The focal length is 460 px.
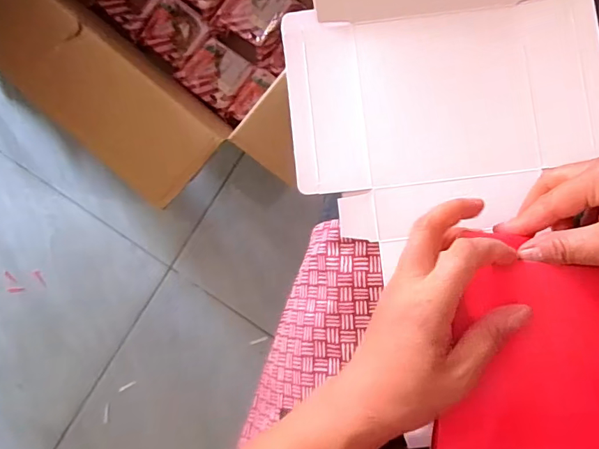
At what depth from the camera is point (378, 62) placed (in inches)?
13.22

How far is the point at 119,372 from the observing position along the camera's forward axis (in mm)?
796

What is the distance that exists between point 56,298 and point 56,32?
17.28 inches

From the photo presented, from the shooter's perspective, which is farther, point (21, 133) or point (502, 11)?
point (21, 133)

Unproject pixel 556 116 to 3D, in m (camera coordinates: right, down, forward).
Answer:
(0.193, -0.080, 0.315)

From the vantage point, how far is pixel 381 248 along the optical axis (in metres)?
0.337

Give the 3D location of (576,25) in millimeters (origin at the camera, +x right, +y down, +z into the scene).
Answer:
(208, -149, 307)

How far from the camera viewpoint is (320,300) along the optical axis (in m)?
0.366

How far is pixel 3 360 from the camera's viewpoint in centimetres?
86.1

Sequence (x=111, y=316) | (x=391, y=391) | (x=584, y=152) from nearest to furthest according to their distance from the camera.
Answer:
(x=391, y=391) < (x=584, y=152) < (x=111, y=316)

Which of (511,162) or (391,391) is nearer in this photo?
(391,391)

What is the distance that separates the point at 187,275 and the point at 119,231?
130mm

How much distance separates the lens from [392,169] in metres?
0.338

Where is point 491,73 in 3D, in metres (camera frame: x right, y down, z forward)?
(0.147, -0.116, 0.326)

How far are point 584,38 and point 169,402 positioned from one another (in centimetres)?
75.6

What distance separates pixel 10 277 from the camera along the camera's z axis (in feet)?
2.782

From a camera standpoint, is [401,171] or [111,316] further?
[111,316]

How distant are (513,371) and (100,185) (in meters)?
0.685

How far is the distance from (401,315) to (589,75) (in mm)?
229

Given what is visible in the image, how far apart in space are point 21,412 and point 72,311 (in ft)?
0.618

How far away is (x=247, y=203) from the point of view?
749mm

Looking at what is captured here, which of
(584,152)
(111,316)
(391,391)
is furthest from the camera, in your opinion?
(111,316)

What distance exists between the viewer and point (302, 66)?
342 millimetres
